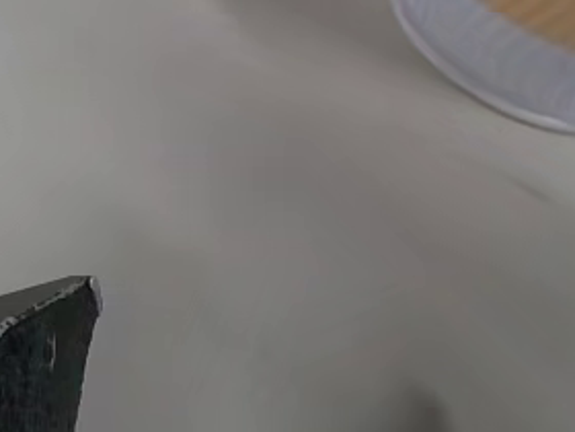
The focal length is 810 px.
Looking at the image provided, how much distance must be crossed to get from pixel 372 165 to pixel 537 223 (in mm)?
34

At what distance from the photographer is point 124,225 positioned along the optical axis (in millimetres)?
139

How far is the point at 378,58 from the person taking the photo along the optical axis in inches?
6.86

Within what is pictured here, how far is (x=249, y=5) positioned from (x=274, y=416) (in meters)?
0.092

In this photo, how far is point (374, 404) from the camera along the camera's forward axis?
0.420 feet

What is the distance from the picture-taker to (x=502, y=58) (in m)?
0.161

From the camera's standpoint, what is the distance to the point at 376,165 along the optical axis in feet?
0.517

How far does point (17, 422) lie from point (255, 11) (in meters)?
0.119

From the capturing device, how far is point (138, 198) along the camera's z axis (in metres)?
0.143

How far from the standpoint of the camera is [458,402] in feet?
0.427

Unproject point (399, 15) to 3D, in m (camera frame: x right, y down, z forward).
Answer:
(0.024, -0.043, 0.177)

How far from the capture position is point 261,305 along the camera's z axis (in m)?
0.134

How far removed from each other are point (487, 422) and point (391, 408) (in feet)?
0.052

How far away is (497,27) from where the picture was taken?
0.518ft

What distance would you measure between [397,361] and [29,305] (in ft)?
0.223

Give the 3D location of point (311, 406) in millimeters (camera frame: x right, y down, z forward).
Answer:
(4, 30, 126)

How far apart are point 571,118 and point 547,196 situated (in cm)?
1.8

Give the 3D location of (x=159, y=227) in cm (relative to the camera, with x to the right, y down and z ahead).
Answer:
(-2.2, 0.2, 14.0)
